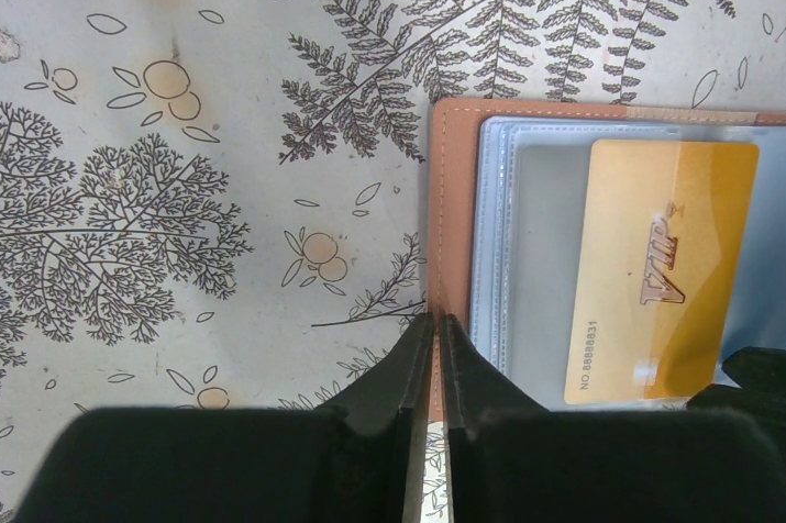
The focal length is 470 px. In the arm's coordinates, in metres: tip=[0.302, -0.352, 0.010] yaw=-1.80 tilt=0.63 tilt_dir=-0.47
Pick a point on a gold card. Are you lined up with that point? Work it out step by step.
Gold card: at (670, 188)
Where the gripper would land if it went straight down: (435, 317)
Error right in the image ~ 0.069 m
Error up in the image ~ 0.042 m
Image right, in the arm's axes = (cos(yaw), sin(yaw)) = (cos(-1.80), sin(-1.80)) = (-0.227, -0.974)
Image up, in the arm's axes = (-sin(yaw), cos(yaw)) = (0.974, -0.227)
Move = error right * image right + error up * image up = 0.069 * (-0.227, -0.974) + 0.042 * (0.974, -0.227) = (0.025, -0.077) m
Target = tip + move = (0.302, -0.352) + (0.025, -0.077) = (0.327, -0.429) m
Distance to move = sqrt(0.025**2 + (-0.077)**2) = 0.081 m
Lined up (within 0.02 m)? 0.081 >= 0.02, so no
